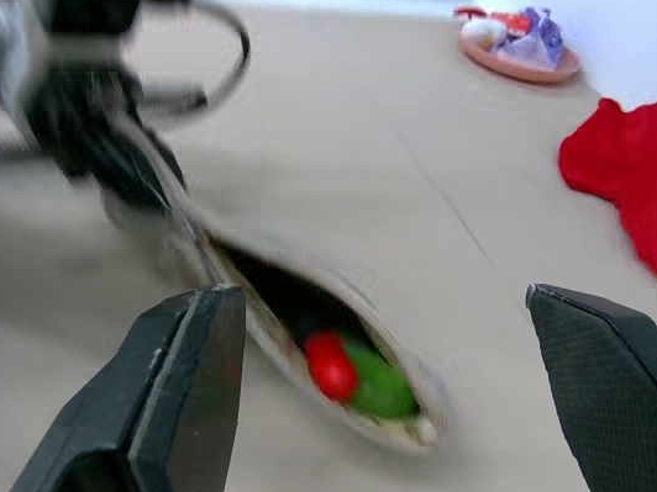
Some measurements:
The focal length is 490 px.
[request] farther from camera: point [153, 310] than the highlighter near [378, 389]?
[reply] nope
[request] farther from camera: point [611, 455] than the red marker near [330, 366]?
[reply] nope
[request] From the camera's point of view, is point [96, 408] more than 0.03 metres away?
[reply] yep
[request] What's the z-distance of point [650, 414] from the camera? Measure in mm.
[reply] 65
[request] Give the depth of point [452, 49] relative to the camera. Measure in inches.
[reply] 31
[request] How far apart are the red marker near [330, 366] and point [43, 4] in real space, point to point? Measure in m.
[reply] 0.21
